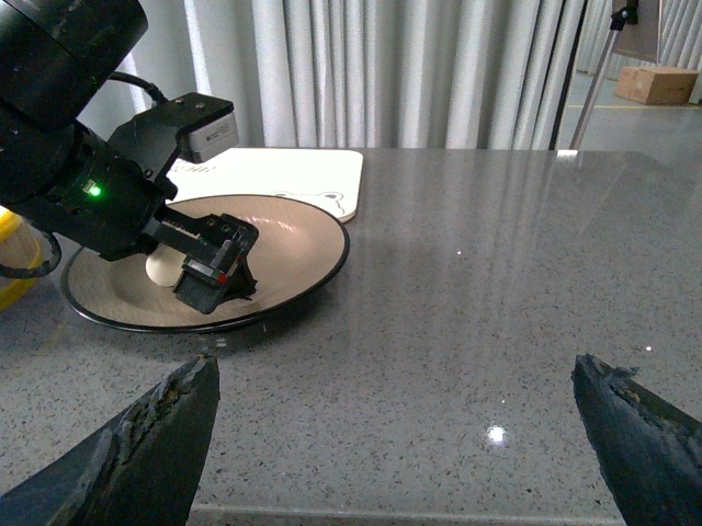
- Is the plate seen at (318, 276) more remote from the camera than pixel (453, 99)?
- No
- What distance is pixel (522, 137) from the camera at?
- 0.776 metres
- How far into the scene is pixel (681, 427), counting from the camera?
- 0.074 metres
